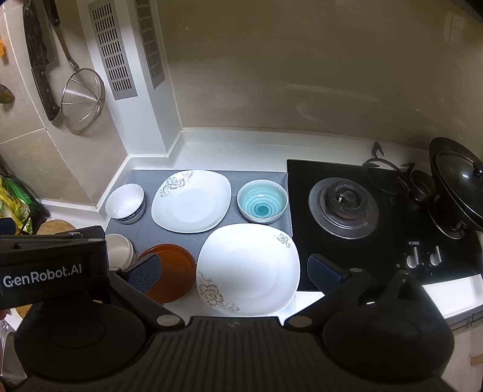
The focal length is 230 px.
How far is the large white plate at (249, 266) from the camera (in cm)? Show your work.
True span ≈ 21.3 cm
Edges: (196, 267), (299, 271)
Span in pixels = √((299 - 196)² + (271 - 267)²) = 103 px
Depth = focal length · true span / span in pixels = 230 · 21.3 / 103 = 47.6 cm
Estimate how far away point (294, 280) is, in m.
0.428
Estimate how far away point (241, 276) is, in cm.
45.1
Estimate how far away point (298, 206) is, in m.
0.554
